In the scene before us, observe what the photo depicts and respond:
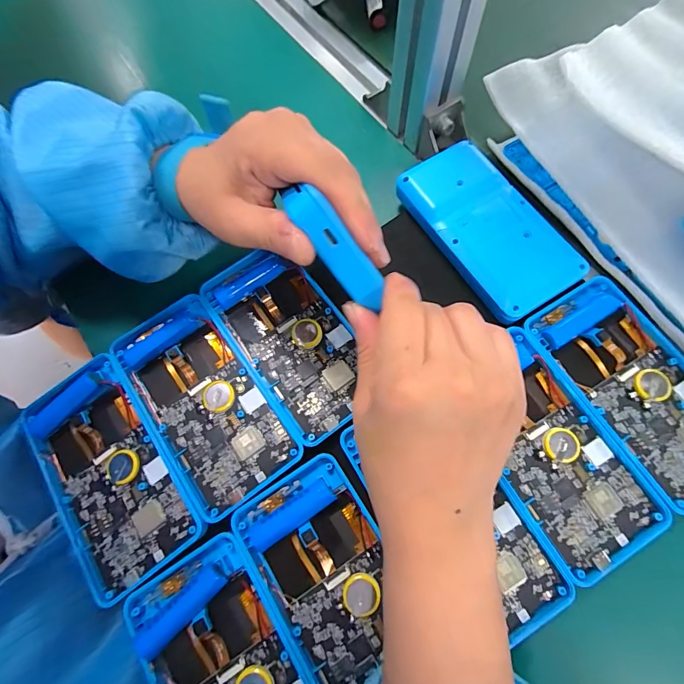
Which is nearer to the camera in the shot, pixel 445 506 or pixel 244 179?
pixel 445 506

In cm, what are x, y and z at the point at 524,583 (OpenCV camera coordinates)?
(10.0, 13.2, 21.1)

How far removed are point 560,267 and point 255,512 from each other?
25.4cm

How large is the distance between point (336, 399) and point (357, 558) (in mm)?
91

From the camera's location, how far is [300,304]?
0.886ft

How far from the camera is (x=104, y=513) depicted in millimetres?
233

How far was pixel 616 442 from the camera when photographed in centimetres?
23.0

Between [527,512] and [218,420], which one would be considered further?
[218,420]

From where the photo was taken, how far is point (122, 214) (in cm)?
19.9

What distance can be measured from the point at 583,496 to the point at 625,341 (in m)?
0.106

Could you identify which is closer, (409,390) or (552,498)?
(409,390)

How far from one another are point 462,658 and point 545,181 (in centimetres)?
31.8

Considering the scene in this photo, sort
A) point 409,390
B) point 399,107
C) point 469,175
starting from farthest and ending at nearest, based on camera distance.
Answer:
point 399,107 → point 469,175 → point 409,390

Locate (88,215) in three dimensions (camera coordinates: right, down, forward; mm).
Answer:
(-140, -70, 213)

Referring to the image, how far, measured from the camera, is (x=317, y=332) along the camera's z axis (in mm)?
261

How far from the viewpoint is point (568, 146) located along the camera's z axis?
0.964 feet

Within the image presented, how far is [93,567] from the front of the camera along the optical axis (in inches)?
8.83

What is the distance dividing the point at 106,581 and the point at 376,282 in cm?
22.7

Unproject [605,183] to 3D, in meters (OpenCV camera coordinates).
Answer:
(0.193, -0.116, 0.283)

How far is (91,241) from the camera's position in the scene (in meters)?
0.221

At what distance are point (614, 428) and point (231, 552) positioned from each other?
24.1 centimetres

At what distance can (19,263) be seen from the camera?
0.270 metres

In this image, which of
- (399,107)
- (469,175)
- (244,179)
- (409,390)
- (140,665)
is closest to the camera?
(409,390)
